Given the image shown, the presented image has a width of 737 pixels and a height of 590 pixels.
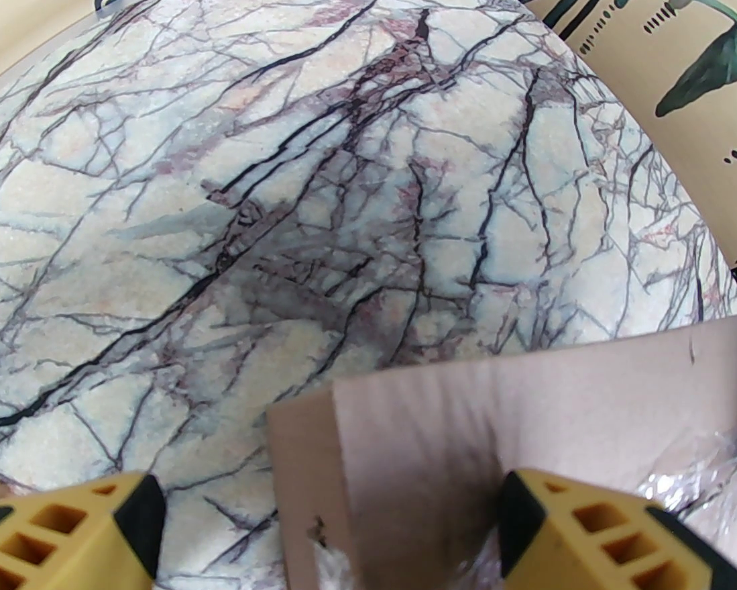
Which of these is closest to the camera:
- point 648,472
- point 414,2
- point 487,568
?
point 487,568

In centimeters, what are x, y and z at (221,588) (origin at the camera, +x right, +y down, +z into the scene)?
(-7.8, 16.7, 20.0)

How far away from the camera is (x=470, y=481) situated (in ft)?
0.292

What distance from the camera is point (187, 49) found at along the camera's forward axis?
27.0 cm

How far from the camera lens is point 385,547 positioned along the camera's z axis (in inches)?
3.16

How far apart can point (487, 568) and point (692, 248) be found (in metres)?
0.479

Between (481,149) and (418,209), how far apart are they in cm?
8.3

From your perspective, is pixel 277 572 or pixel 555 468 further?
pixel 277 572

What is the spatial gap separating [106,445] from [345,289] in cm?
16.5

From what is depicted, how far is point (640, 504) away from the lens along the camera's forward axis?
67mm

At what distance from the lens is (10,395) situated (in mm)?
186

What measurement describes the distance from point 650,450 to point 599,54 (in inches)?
20.53

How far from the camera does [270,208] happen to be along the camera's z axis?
0.856ft

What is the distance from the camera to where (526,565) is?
7.6 cm

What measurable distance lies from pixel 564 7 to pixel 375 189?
401mm

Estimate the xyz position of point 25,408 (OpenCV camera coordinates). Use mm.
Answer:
(-190, 67, 188)

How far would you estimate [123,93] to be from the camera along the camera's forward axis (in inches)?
9.75

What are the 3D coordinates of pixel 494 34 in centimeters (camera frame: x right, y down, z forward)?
(13.1, -25.4, 37.3)

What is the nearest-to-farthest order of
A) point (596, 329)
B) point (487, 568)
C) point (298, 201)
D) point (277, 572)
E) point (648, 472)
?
1. point (487, 568)
2. point (648, 472)
3. point (277, 572)
4. point (298, 201)
5. point (596, 329)

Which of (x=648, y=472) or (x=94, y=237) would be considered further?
(x=94, y=237)

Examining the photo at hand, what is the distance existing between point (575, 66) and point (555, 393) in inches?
17.71

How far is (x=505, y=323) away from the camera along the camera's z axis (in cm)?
29.3

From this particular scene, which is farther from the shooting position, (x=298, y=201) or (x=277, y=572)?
(x=298, y=201)
